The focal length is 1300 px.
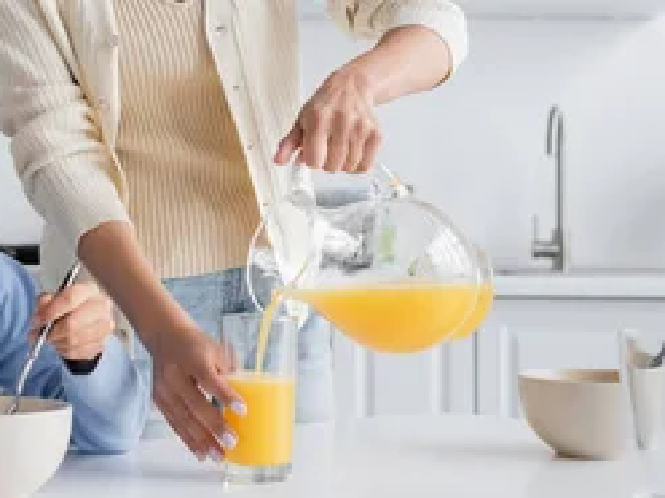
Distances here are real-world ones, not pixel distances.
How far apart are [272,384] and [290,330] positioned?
0.04 metres

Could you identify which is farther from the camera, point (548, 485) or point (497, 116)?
point (497, 116)

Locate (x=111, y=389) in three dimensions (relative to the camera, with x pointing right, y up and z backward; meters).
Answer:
(-0.16, -0.10, -0.93)

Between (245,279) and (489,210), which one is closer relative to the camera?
(245,279)

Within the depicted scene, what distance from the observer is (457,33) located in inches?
46.5

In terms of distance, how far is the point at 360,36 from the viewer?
1327mm

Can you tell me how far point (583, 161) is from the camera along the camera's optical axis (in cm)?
277

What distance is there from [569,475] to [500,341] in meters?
1.34

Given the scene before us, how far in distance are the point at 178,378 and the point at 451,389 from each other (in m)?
1.39

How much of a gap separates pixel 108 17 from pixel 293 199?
248 mm

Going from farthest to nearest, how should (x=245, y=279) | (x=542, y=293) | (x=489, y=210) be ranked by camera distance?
(x=489, y=210), (x=542, y=293), (x=245, y=279)

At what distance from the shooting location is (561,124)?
2580 millimetres

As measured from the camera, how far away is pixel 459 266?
886 millimetres

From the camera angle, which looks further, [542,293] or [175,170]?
[542,293]

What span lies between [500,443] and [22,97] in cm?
54

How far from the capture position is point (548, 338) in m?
2.17

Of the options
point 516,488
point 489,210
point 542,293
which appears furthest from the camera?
point 489,210

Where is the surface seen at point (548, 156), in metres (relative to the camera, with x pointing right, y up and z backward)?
(0.44, 0.19, -2.75)

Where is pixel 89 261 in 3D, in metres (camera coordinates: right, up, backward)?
(-0.20, -0.01, -1.06)

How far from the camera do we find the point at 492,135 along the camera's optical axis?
2.76 meters

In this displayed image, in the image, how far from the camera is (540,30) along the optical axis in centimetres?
278

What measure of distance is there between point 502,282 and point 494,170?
656mm

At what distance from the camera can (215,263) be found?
3.94ft
